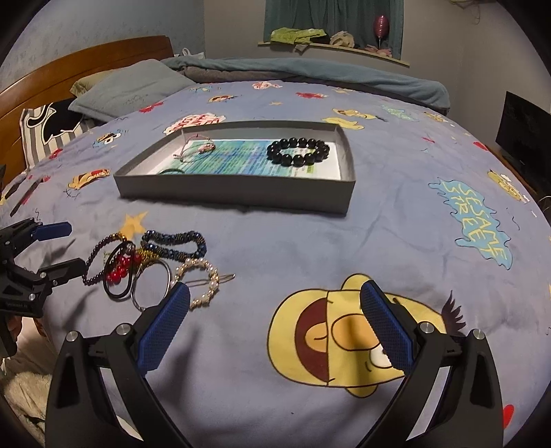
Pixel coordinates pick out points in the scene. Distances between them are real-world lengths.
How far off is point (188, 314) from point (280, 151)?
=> Around 25.8 centimetres.
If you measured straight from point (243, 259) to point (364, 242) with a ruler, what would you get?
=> Around 9.9 centimetres.
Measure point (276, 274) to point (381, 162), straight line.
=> Around 23.8 centimetres.
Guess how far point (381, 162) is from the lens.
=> Around 27.6 centimetres.
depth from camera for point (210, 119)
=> Around 48.4 centimetres.
